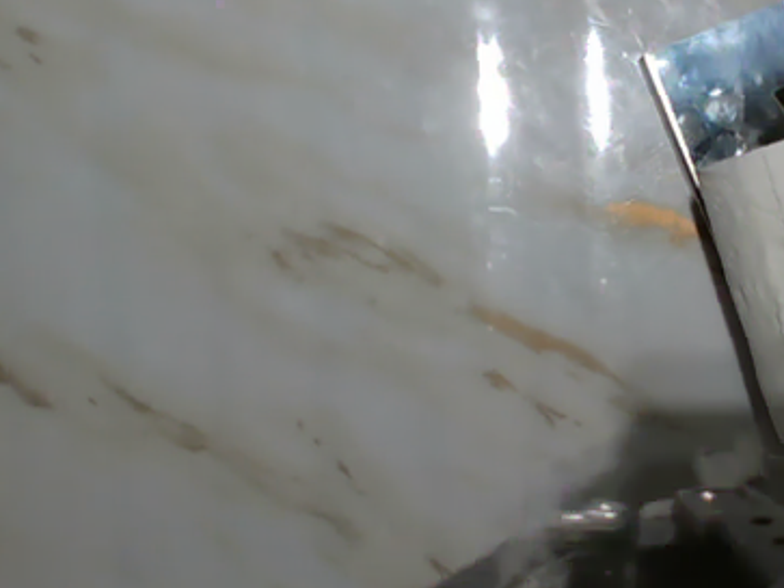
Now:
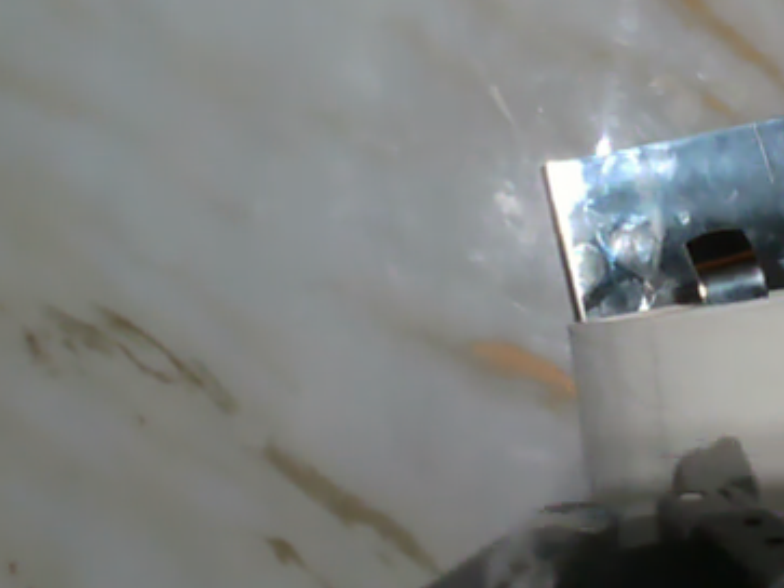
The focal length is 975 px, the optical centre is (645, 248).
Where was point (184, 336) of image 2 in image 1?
[390, 233]
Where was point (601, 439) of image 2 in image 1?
[738, 244]
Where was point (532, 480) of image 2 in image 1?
[673, 301]
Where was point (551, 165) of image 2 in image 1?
[648, 55]
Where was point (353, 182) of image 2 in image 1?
[493, 94]
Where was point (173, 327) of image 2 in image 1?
[380, 228]
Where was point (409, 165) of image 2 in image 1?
[534, 73]
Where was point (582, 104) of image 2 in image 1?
[661, 1]
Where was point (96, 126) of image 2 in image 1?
[287, 83]
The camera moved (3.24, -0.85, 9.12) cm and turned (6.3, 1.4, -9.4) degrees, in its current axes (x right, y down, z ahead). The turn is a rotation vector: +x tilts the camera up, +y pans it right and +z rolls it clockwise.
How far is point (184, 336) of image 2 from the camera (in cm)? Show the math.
In image 1: (390, 233)
Lens distortion: small
Without the rotation = (390, 233) rotated by (-6.3, -1.4, 9.4) degrees = (361, 296)
Shift in x = 361 - 184 = 177 px
Pixels from centre = 361 - 645 = -284 px
Depth = (focal length * move right - pixels from centre * move ahead) / shift = (975 * 3.24 - (-284) * 9.12) / 177 = (3159 - (-2590.08)) / 177 = 5749.08 / 177 = 32.5 cm
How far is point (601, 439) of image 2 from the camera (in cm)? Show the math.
In image 1: (738, 244)
Lens distortion: small
Without the rotation = (738, 244) rotated by (-6.3, -1.4, 9.4) degrees = (705, 364)
Shift in x = 705 - 601 = 104 px
Pixels from centre = 705 - 645 = 60 px
Depth = (focal length * move right - pixels from centre * move ahead) / shift = (975 * 3.24 - 60 * 9.12) / 104 = (3159 - 547.2) / 104 = 2611.8 / 104 = 25.1 cm
